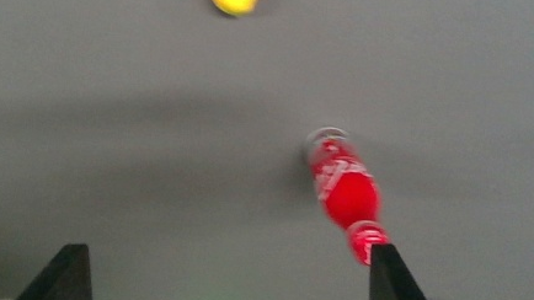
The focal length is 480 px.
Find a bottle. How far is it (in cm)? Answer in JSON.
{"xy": [345, 187], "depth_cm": 38.9}
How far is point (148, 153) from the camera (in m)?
0.508
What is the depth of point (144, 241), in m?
0.540
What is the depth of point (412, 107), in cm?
51.2
